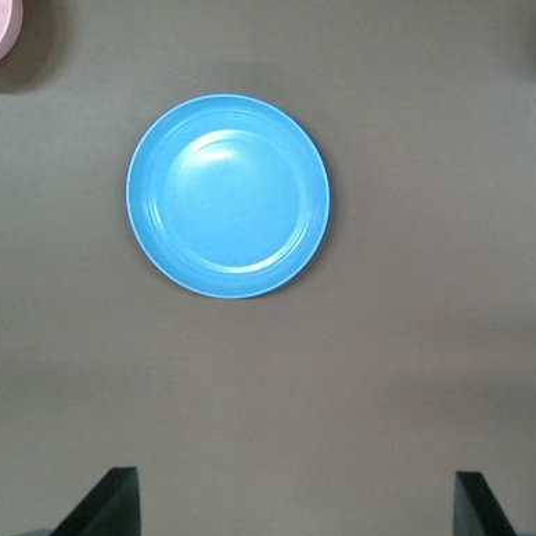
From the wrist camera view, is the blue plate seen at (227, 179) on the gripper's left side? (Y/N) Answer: Y.
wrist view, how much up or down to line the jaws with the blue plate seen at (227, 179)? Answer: 125 millimetres up.
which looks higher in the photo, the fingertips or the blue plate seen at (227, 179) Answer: The blue plate seen at (227, 179).
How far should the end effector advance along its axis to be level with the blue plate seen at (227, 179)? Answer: 393 millimetres.
